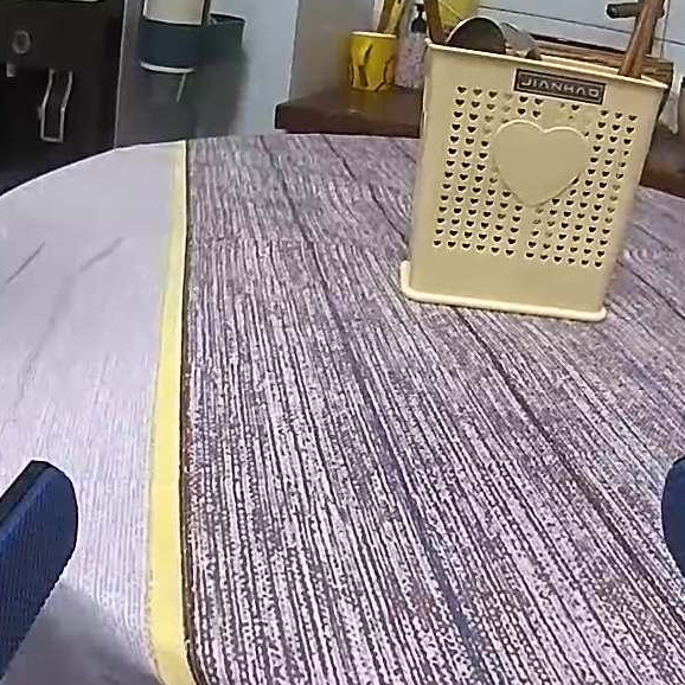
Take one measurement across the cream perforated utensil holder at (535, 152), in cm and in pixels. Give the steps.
True span ≈ 13.1 cm
Edges: (417, 171), (633, 197)
Span in the image = √((633 − 417)² + (197 − 171)²) = 218 px
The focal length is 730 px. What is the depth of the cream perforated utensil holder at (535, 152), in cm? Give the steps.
Depth = focal length × true span ÷ span in the image = 730 × 13.1 ÷ 218 = 43.9 cm
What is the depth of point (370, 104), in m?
1.151
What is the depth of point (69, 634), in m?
0.201
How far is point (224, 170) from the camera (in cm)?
65.6
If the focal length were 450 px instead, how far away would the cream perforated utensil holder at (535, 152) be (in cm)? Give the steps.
Depth = focal length × true span ÷ span in the image = 450 × 13.1 ÷ 218 = 27.0 cm
